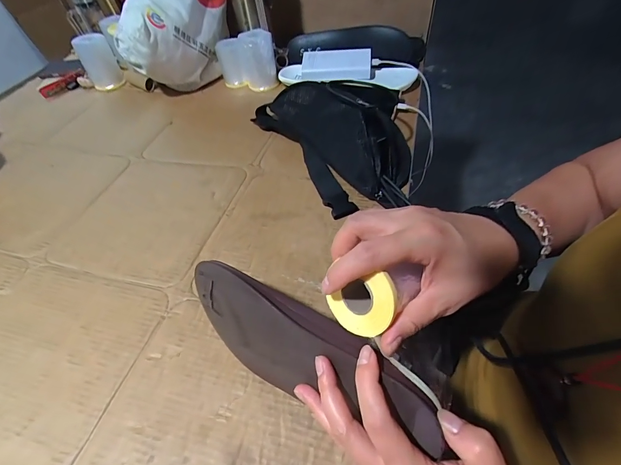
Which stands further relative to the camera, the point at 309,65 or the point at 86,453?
the point at 309,65

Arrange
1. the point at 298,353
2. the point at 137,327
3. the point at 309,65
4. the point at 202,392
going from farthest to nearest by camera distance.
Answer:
the point at 309,65 > the point at 137,327 > the point at 202,392 > the point at 298,353

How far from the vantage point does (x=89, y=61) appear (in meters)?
0.749

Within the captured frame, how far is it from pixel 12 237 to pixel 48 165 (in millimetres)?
186

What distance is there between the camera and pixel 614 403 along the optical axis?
19.7cm

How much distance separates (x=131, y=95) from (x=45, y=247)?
0.476 metres

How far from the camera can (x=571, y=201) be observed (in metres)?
0.296

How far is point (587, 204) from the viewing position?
292 millimetres

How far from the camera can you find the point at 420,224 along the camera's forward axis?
21.6 cm

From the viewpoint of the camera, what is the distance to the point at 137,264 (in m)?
0.426

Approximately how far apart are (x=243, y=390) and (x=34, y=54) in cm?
235.9

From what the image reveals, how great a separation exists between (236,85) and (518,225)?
690 mm

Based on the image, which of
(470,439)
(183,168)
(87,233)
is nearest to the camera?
(470,439)

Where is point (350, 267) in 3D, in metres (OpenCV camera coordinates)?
(0.027, 0.023, 0.211)

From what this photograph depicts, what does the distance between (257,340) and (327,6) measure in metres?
0.795

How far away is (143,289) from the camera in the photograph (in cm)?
39.7

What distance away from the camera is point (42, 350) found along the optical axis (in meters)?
0.363

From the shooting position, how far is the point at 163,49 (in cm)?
63.3

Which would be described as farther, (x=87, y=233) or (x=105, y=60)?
(x=105, y=60)

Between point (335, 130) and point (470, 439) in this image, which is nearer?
point (470, 439)

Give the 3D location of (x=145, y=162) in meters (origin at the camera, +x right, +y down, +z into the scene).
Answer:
(-0.304, -0.129, 0.587)

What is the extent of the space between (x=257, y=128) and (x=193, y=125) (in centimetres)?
13.8

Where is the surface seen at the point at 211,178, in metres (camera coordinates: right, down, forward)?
(-0.165, -0.090, 0.529)
